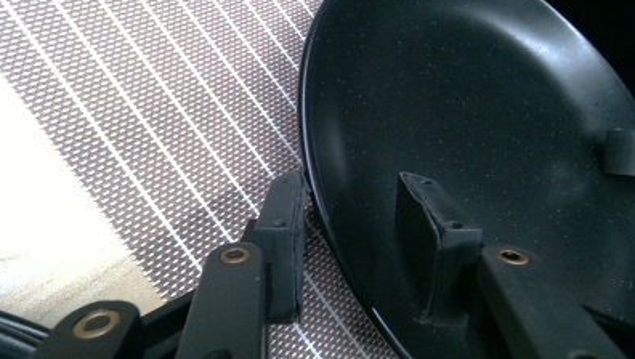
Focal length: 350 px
(1) For this image, is the black plate located at (x=478, y=95) less than 90 mm away from the camera? (Y/N)
Solution: N
(2) Estimate how far from the lens point (x=188, y=108) is. I need it in millimeters. Digits only.
Solution: 124
(3) Give me the depth of the striped placemat located at (x=143, y=95). I need it in millimeters. Digits only.
Solution: 119
